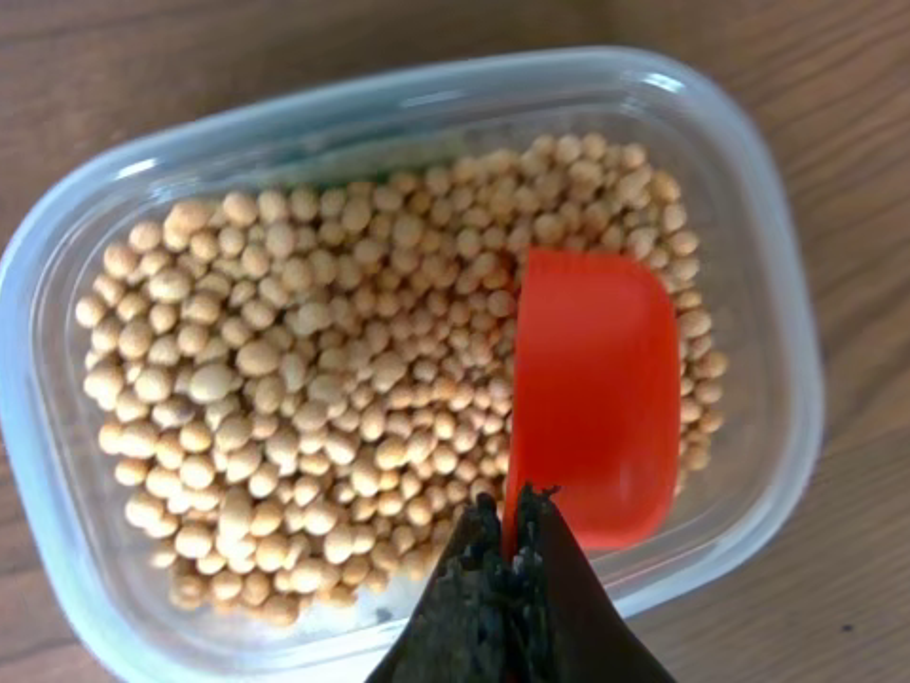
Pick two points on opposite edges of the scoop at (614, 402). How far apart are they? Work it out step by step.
Real span ≈ 3.2 cm
Opposite edges: (514, 395), (678, 407)
Apparent span = √((678 − 514)² + (407 − 395)²) = 164 px
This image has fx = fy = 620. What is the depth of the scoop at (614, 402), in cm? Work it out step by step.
Depth = focal length × real span / apparent span = 620 × 3.2 / 164 = 12.1 cm
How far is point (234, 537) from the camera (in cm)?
12.8
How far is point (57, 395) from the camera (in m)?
0.116
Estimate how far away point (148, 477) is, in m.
0.125
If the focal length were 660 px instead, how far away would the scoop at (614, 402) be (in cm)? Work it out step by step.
Depth = focal length × real span / apparent span = 660 × 3.2 / 164 = 12.9 cm
